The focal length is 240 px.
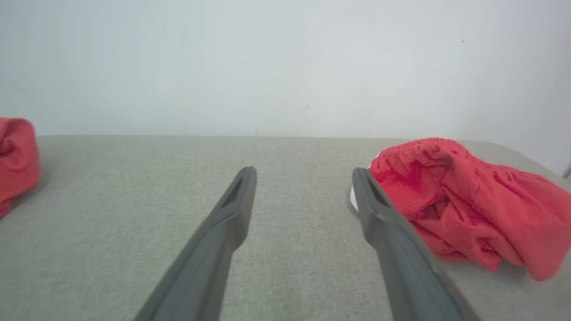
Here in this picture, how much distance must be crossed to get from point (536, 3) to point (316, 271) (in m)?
0.90

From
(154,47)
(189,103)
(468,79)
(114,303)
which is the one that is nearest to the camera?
(114,303)

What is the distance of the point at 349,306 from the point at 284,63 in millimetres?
494

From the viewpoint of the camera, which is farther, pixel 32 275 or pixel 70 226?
pixel 70 226

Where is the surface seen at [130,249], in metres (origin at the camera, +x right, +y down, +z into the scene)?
(-0.130, 0.075, 0.201)

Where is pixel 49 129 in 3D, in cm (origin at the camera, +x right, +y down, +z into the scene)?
(-51.2, -6.8, 52.0)

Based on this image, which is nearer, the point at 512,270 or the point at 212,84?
the point at 512,270

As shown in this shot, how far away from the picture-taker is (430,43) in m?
0.58

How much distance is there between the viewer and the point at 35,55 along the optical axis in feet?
1.49

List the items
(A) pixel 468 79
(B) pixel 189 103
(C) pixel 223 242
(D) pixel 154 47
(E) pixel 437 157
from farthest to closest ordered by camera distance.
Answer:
1. (A) pixel 468 79
2. (B) pixel 189 103
3. (D) pixel 154 47
4. (E) pixel 437 157
5. (C) pixel 223 242

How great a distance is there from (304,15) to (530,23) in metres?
0.63

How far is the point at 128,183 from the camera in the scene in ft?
0.89

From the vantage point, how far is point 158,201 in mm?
250

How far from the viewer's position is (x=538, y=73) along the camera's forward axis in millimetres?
680

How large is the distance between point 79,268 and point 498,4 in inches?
36.22

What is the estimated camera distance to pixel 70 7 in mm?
429

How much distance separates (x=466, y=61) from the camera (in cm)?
62.0

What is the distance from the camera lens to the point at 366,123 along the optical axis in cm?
65.6

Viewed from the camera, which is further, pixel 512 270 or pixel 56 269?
pixel 512 270

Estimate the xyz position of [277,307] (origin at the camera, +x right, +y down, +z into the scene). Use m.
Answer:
(-0.006, 0.109, 0.173)

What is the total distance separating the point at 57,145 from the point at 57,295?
0.867ft

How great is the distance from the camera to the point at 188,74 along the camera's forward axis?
20.50 inches

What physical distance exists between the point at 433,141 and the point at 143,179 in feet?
1.03
